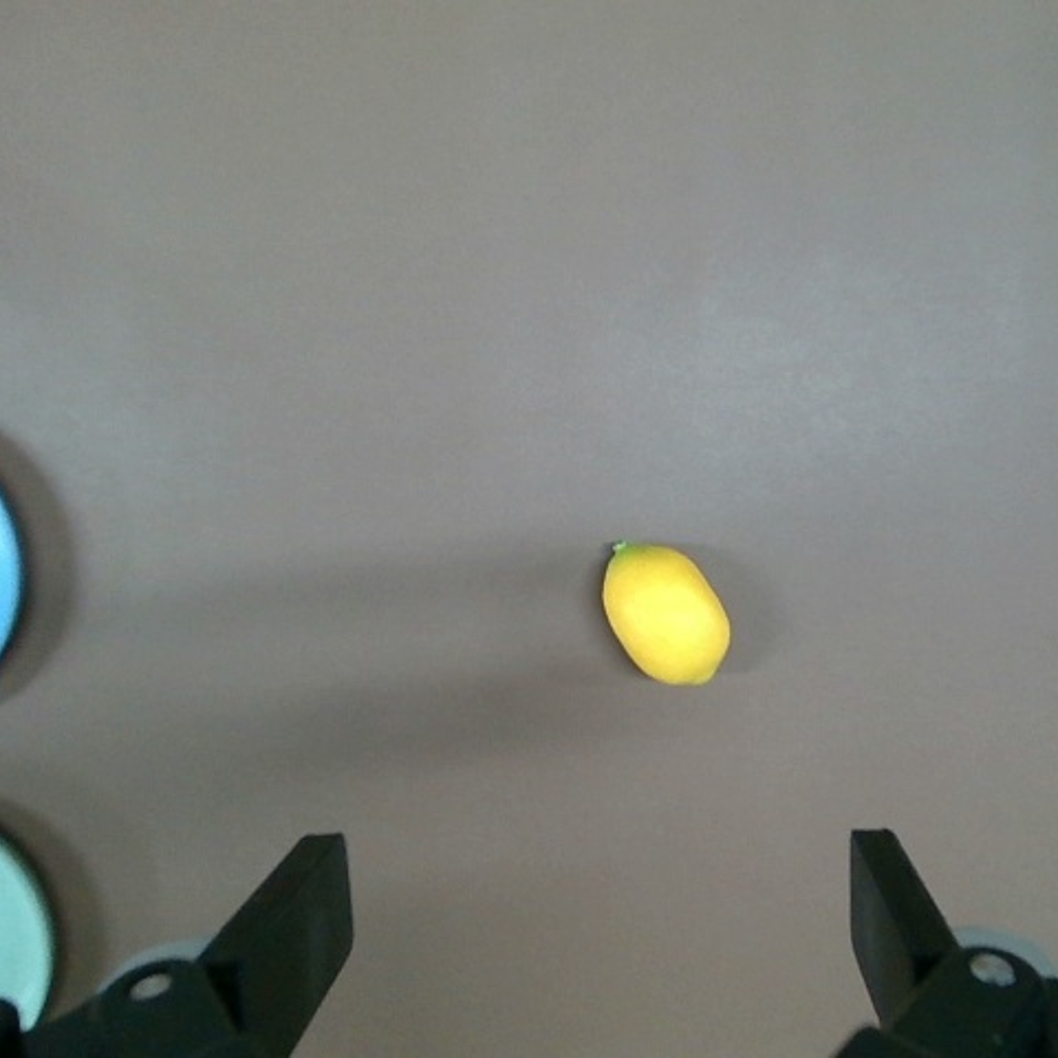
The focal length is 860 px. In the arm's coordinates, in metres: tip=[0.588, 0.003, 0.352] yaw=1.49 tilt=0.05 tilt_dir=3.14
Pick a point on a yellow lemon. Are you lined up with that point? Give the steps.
Yellow lemon: at (664, 611)
Where the gripper would land: (635, 598)
Error right in the picture ≈ 0.016 m
Error up in the picture ≈ -0.007 m
Picture right, in the arm's axes = (cos(yaw), sin(yaw)) = (cos(1.49), sin(1.49)) = (0.081, 0.997)
Picture up, in the arm's axes = (-sin(yaw), cos(yaw)) = (-0.997, 0.081)
Move = error right × picture right + error up × picture up = 0.016 × (0.081, 0.997) + (-0.007) × (-0.997, 0.081) = (0.008, 0.015) m
New position = tip + move = (0.588, 0.003) + (0.008, 0.015) = (0.596, 0.018) m
Length of the move = √(0.008² + 0.015²) = 0.017 m
Lined up (within 0.02 m)? 0.017 < 0.02, so yes
